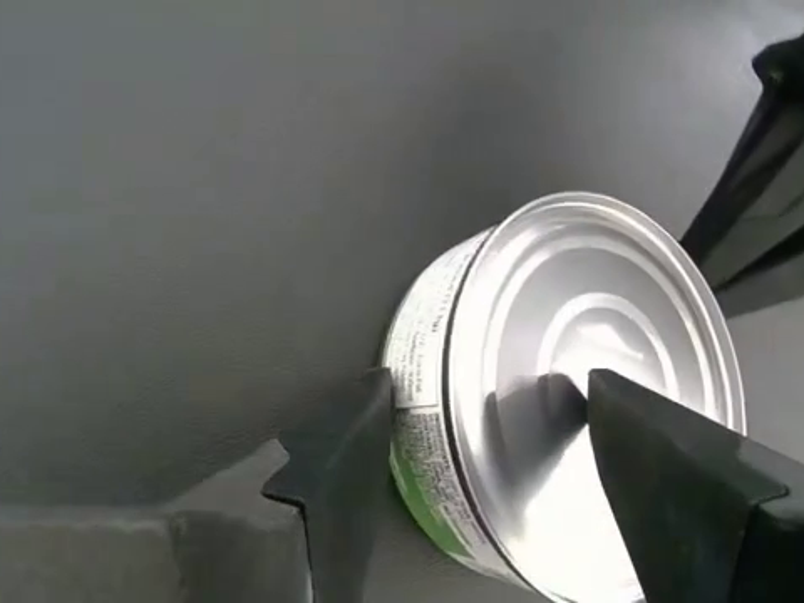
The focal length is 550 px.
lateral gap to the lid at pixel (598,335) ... right by 2.4 cm
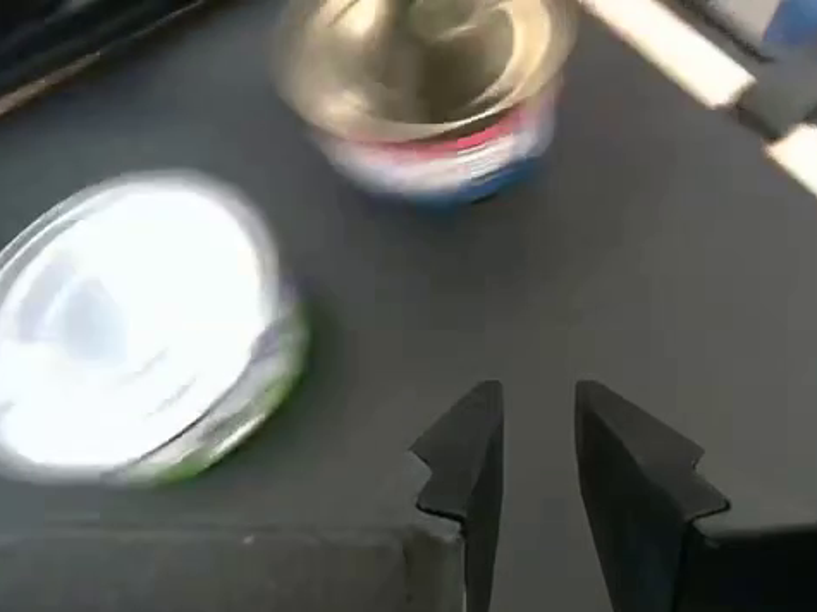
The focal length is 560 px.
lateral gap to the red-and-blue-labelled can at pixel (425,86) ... left by 2.8 cm
